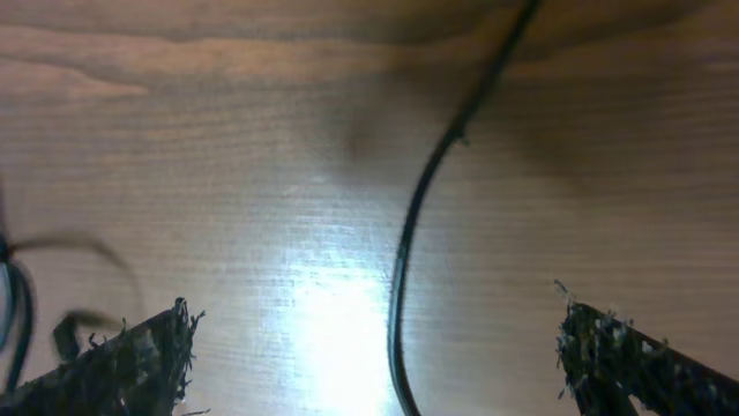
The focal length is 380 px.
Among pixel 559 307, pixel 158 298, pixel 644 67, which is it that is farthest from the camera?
pixel 158 298

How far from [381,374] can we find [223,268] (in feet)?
0.294

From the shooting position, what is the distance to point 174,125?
166mm

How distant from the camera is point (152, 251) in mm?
182

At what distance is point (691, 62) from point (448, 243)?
0.104 m

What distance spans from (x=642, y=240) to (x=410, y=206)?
9.0 centimetres

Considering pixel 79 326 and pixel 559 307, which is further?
pixel 79 326

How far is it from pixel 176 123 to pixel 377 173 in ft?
0.303

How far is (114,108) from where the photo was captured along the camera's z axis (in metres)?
0.169

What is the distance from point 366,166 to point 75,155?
14.2 cm

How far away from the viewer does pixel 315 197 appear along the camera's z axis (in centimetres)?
16.1

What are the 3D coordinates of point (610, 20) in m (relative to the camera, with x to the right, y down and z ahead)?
(0.085, -0.065, 0.129)

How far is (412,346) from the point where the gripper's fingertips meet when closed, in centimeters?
8.2

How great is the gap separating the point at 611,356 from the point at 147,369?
0.310ft

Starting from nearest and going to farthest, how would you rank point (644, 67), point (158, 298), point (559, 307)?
point (644, 67)
point (559, 307)
point (158, 298)

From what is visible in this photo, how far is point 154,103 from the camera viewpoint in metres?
0.165

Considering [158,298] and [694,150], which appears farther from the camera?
[158,298]

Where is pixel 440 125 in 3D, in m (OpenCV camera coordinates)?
(0.029, -0.032, 0.146)

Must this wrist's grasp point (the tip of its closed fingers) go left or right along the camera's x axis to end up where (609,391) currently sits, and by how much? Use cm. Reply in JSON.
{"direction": "right", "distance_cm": 4.6}

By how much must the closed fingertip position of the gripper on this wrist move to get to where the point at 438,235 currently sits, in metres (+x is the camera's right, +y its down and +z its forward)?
(0.030, -0.023, 0.061)

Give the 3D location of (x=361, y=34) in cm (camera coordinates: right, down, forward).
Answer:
(-0.2, -6.6, 14.4)

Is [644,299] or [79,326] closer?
[644,299]

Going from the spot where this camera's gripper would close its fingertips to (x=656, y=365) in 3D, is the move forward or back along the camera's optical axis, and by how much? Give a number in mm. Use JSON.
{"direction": "back", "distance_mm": 31}

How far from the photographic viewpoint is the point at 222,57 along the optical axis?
15.5 centimetres

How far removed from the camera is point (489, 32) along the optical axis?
0.446ft

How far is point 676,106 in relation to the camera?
0.429 feet

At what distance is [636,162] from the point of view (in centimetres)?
13.7
